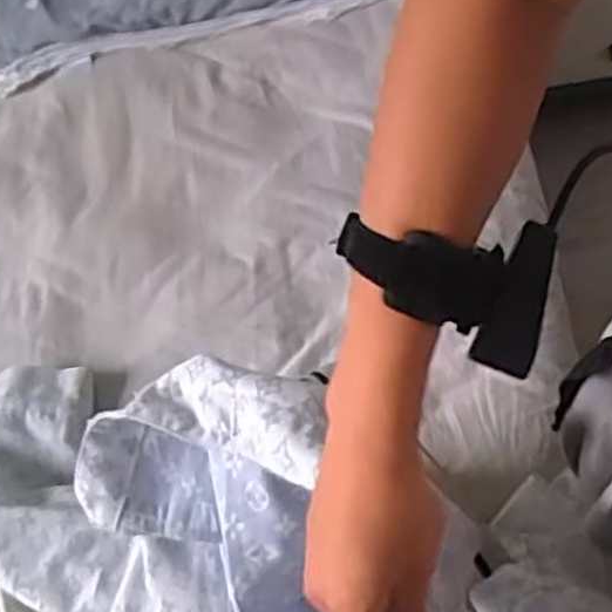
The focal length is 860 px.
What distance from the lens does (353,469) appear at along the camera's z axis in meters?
0.39

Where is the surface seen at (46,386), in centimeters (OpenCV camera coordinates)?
(-24.9, 7.6, 87.2)

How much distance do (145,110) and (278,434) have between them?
0.68 metres

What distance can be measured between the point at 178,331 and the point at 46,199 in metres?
0.25

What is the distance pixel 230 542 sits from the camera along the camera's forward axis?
1.799 feet

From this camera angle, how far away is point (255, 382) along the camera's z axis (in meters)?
0.53

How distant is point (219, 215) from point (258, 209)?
45 mm

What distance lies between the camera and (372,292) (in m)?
0.38

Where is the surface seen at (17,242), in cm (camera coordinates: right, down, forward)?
(-32.4, -7.5, 101.0)

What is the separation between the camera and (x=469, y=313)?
383 mm

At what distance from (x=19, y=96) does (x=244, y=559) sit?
0.76 m

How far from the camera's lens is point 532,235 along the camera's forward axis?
386 millimetres

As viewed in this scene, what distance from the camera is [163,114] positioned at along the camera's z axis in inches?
41.76

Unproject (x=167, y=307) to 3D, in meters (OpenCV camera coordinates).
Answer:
(-0.145, 0.000, 0.940)

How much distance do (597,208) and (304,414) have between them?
3.669 ft

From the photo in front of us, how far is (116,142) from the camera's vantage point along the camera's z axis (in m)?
1.06

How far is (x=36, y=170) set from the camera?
3.444ft

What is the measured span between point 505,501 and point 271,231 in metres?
0.39
